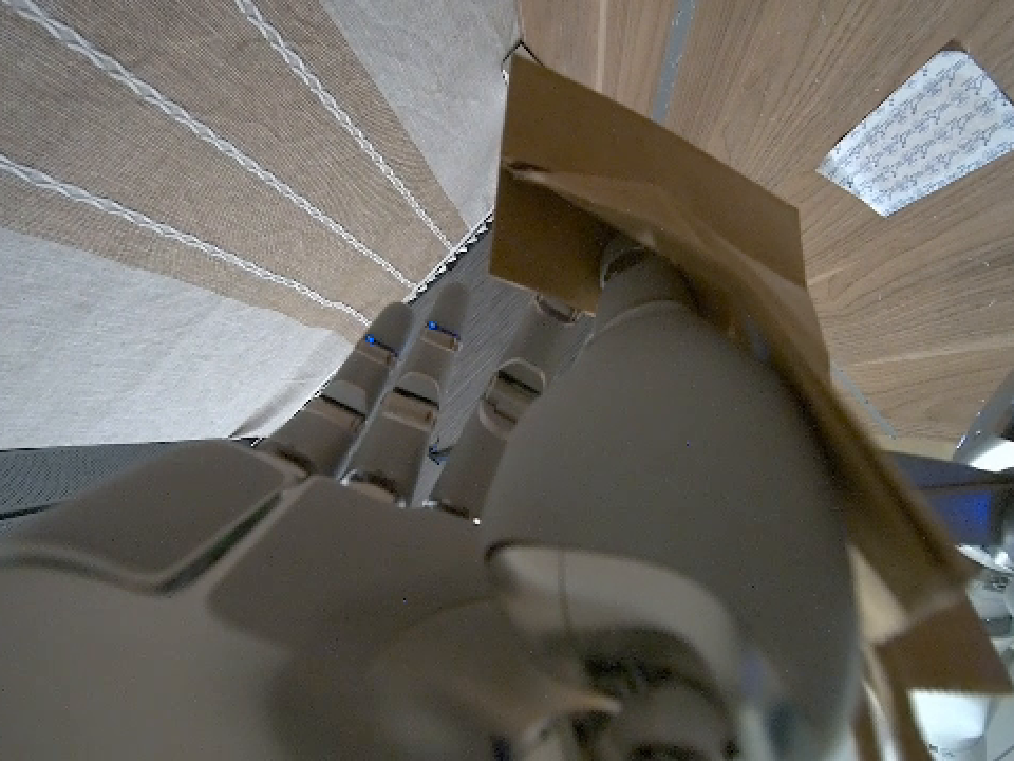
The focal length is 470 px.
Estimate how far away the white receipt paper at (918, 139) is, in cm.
28.5
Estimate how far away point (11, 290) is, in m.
0.44
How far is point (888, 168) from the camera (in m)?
0.33
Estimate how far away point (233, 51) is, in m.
0.42
